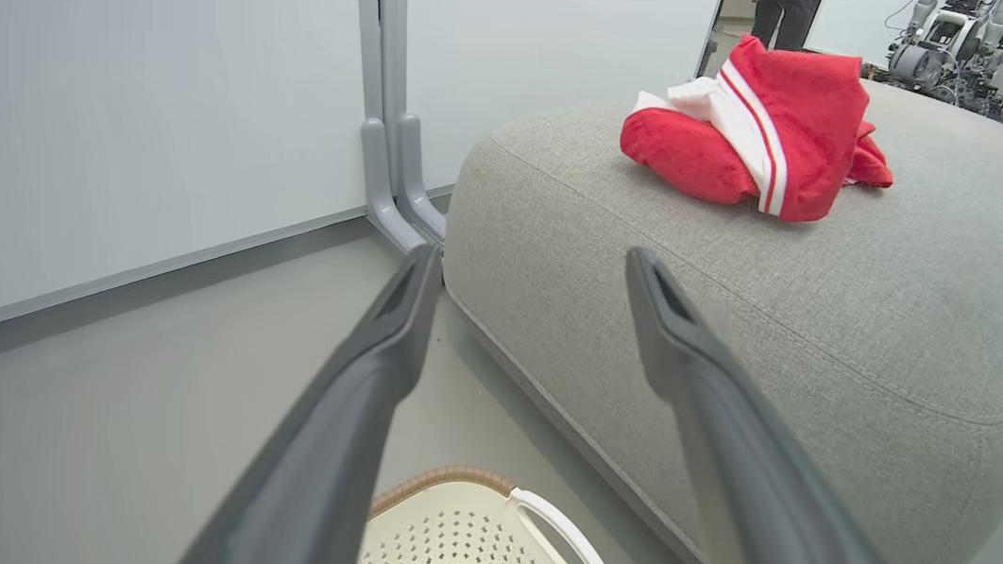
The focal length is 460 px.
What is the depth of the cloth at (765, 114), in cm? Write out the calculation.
Actual size: about 12.2 cm
Edge pixels: (748, 197), (778, 51)
Size in the image = sqrt((778 - 748)^2 + (197 - 51)^2) = 149 px
Depth = focal length * actual size / size in the image = 460 * 12.2 / 149 = 37.7 cm
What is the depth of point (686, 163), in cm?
38.3
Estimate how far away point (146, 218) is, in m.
0.596
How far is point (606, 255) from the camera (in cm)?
39.4
